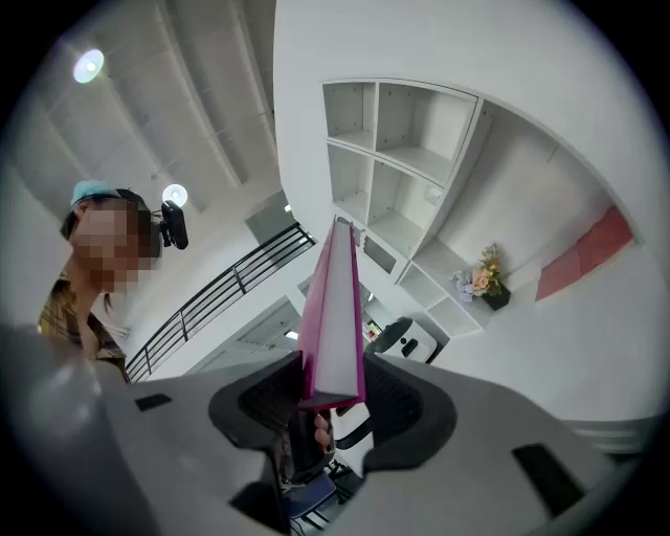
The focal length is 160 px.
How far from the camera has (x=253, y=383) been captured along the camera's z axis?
57mm

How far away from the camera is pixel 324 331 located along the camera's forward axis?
0.10 m

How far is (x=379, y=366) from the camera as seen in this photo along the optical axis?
0.258ft

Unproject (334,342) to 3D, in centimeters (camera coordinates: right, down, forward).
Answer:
(0.0, 4.8, 9.8)

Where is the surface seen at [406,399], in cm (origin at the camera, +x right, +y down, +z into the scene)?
(3.3, 5.9, 5.6)

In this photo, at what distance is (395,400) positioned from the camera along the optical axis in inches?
2.49

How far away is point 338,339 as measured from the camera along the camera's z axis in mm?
99

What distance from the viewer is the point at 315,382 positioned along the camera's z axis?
80 millimetres

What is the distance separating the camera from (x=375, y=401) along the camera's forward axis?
80 millimetres

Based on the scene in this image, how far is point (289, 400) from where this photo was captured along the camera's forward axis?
3.22 inches

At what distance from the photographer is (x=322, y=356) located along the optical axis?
91mm
